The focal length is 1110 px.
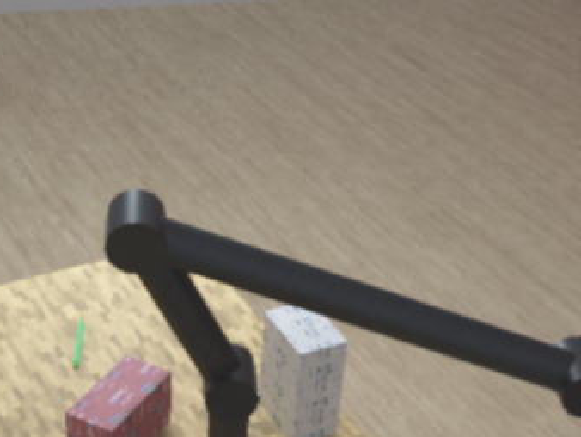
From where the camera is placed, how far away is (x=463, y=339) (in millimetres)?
1104

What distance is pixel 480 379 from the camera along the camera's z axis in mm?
2810

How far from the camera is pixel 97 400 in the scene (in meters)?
1.324

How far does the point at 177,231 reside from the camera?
3.500 ft

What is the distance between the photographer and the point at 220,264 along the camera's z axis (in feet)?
3.507
